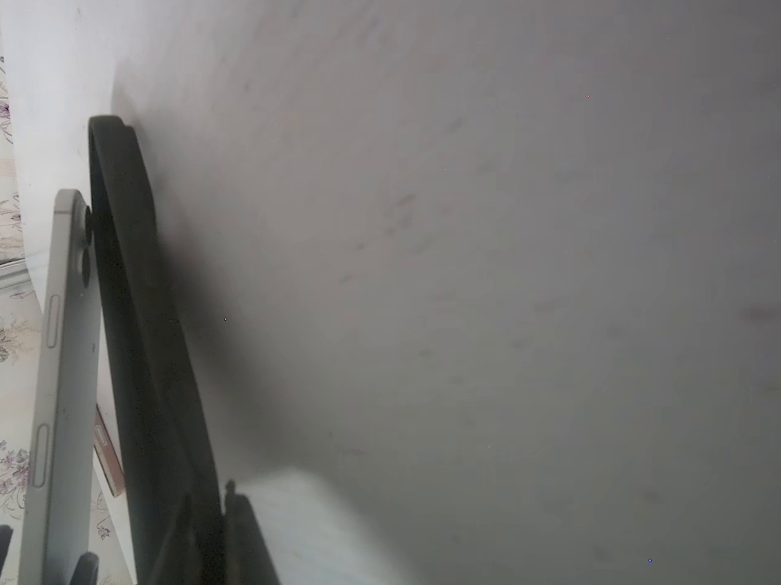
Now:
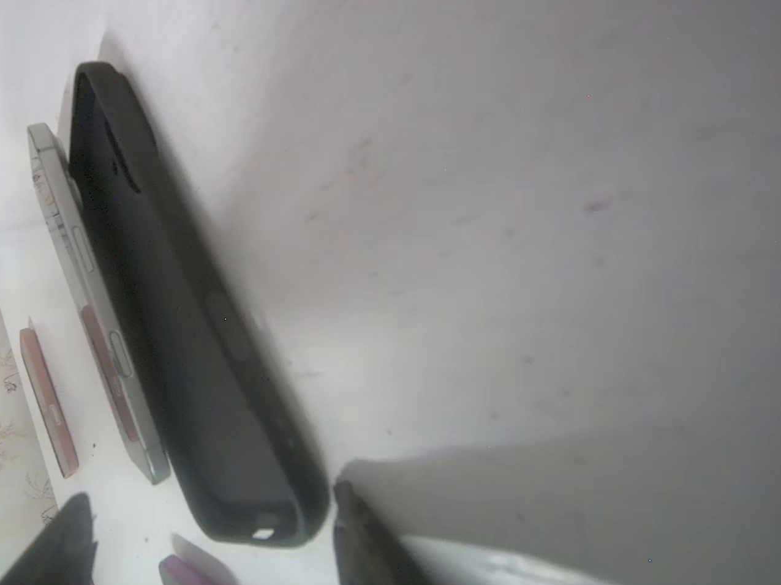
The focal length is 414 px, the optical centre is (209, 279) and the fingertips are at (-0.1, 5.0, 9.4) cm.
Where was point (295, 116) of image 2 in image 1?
[317, 163]
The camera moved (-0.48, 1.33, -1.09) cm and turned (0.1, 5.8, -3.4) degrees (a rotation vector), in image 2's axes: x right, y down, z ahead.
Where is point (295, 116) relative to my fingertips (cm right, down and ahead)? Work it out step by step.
Same point in image 1: (317, 163)
Lens distortion: small
Without the rotation = (317, 163) rotated by (-0.1, -5.8, 3.4) degrees = (280, 172)
Parallax in y = 172 − 116 = 56 px
Pixels from centre = 172 − 279 = -107 px
Depth = (focal length × move down − pixels from centre × move ahead) ÷ parallax = (414 × 1.33 − (-107) × (-1.09)) ÷ 56 = (550.62 − 116.63) ÷ 56 = 433.99 ÷ 56 = 7.7 cm
Right of the camera ≈ 1.6 cm
Down from the camera ≈ -2.9 cm
From the fingertips = (right, down, depth) − fingertips = (1.6, -2.9, 7.7) − (-0.1, 5.0, 9.4) = (1.7, -7.9, -1.7) cm
Between the fingers? no
